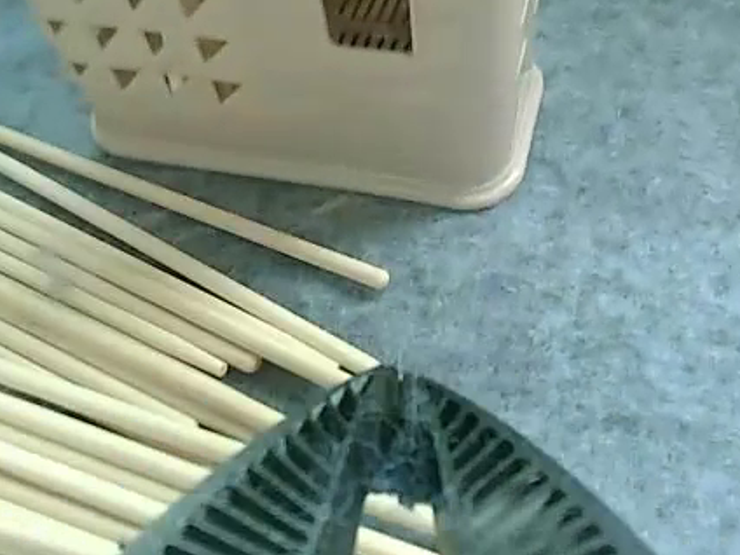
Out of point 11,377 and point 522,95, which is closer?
point 11,377

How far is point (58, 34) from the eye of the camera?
0.226m

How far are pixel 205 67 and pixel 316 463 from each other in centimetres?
14.4

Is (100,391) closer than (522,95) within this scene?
Yes

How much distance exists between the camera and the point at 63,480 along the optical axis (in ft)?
0.627

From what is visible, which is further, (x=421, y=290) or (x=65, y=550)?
(x=421, y=290)

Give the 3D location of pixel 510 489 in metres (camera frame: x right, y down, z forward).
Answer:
(0.018, 0.027, 0.100)

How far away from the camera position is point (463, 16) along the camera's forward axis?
0.181 m

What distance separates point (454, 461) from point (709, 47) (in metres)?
0.221

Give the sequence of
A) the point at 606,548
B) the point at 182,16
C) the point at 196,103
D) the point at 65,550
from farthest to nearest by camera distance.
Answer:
the point at 196,103 → the point at 182,16 → the point at 65,550 → the point at 606,548

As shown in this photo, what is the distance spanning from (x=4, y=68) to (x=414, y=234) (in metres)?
0.169

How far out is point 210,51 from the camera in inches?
8.42

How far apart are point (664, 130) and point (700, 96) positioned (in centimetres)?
2.1

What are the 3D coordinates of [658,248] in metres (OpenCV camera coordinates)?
(0.083, -0.008, 0.220)

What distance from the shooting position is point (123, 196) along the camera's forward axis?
9.94 inches

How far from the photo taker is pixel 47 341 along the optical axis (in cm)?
22.0

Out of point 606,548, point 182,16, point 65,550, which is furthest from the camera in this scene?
point 182,16

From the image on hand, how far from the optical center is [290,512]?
0.325 feet

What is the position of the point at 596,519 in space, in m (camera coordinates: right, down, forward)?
(0.027, 0.028, 0.092)

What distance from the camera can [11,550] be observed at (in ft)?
0.612

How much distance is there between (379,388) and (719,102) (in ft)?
0.620

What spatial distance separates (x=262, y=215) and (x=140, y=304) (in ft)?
0.146

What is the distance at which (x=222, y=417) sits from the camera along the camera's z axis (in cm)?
19.8
